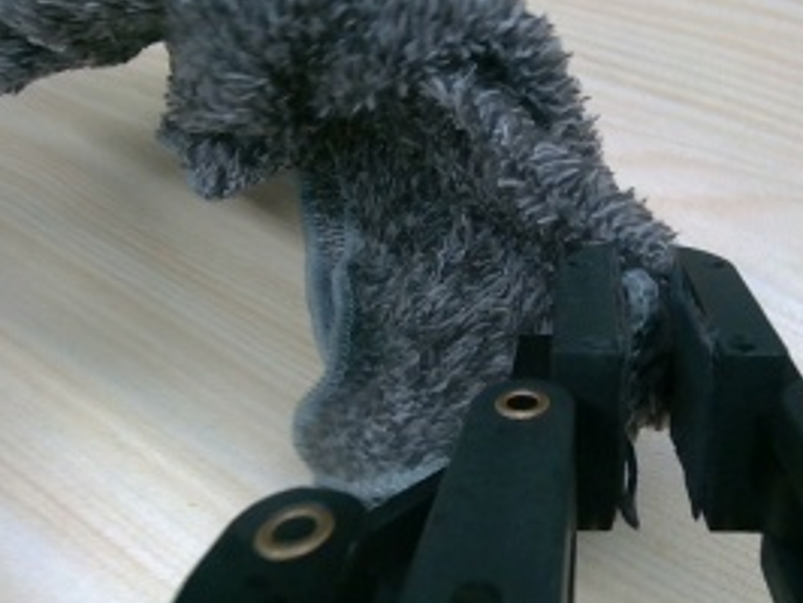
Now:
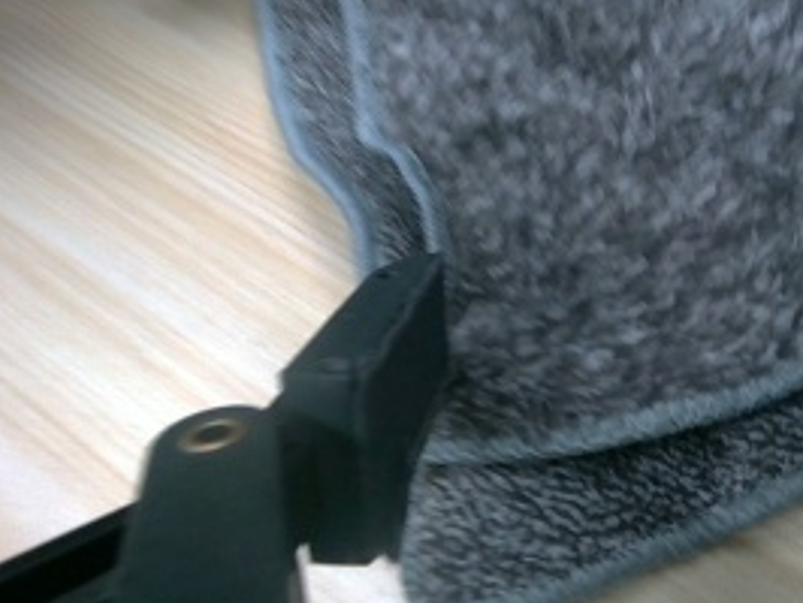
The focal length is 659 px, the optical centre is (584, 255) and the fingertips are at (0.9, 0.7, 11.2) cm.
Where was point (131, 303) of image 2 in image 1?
[112, 400]
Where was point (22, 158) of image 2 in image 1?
[28, 289]
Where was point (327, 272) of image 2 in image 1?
[266, 374]
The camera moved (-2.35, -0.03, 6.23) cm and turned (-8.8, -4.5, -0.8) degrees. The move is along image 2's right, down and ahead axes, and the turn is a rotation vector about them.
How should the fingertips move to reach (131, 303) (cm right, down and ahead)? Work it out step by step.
Match in image 1: (112, 400)
Lens distortion: small
Corrected for the turn = (112, 400) rotated by (8.8, 4.5, 0.8) degrees = (194, 286)
Disparity in x = 194 - 131 = 63 px
Pixels from centre = 194 - 584 = -390 px
Depth = (focal length * move right - pixels from centre * move ahead) / disparity = (659 * (-2.35) - (-390) * 6.23) / 63 = (-1548.65 - (-2429.7)) / 63 = 881.05 / 63 = 14.0 cm
Right of the camera = (x - centre x) * depth / focal length = (131 - 584) * 14.0 / 659 = -9.6 cm
Down from the camera = (y - centre y) * depth / focal length = (303 - 255) * 14.0 / 659 = 1.0 cm
Offset = (right, down, depth) - fingertips = (-9.6, 1.0, 14.0) - (0.9, 0.7, 11.2) = (-10.5, 0.3, 2.8) cm
Between the fingers? no
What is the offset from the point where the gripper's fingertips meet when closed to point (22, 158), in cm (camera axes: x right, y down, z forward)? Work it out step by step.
Match in image 1: (28, 289)
Lens distortion: small
Corrected for the turn = (28, 289) rotated by (8.8, 4.5, 0.8) degrees = (109, 181)
Disparity in x = 109 - 22 = 87 px
Pixels from centre = 109 - 584 = -475 px
Depth = (focal length * move right - pixels from centre * move ahead) / disparity = (659 * (-2.35) - (-475) * 6.23) / 87 = (-1548.65 - (-2959.25)) / 87 = 1410.6 / 87 = 16.2 cm
Right of the camera ≈ -14.0 cm
Down from the camera ≈ -2.4 cm
Offset = (right, down, depth) - fingertips = (-14.0, -2.4, 16.2) - (0.9, 0.7, 11.2) = (-14.9, -3.1, 5.0) cm
Between the fingers? no
